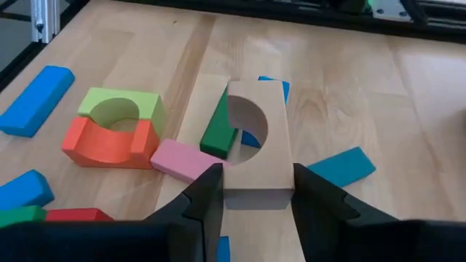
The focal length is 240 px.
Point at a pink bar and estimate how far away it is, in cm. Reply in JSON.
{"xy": [177, 159], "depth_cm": 18.4}
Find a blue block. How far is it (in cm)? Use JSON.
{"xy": [23, 118], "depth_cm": 19.8}
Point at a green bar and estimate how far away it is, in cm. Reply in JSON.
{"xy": [219, 137], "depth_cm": 19.6}
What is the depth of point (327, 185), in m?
0.080
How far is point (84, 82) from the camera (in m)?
0.245
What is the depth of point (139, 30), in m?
0.301
